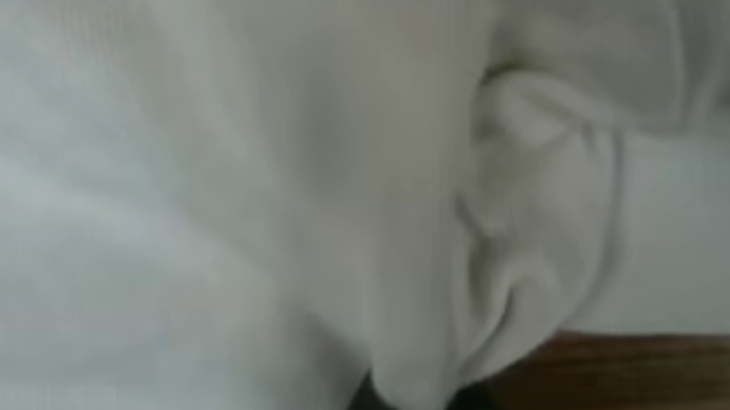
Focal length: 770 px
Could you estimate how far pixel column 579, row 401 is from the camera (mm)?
Roughly 104mm
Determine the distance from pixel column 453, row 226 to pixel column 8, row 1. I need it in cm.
Roughly 5.6cm
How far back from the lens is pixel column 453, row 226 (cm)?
Roughly 9.3cm
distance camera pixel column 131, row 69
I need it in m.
Roughly 0.087m
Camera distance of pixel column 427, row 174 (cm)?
Roughly 9.0cm
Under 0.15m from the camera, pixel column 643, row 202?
Yep
